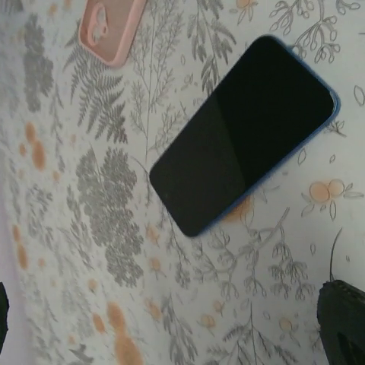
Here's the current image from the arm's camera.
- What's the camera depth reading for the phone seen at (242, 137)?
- 8.7in.
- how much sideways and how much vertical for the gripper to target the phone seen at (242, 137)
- Right: 2.2in, up: 0.2in.
